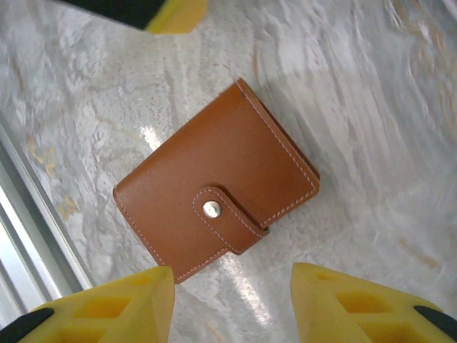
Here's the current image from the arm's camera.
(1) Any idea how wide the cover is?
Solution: about 0.104 m
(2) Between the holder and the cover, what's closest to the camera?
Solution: the cover
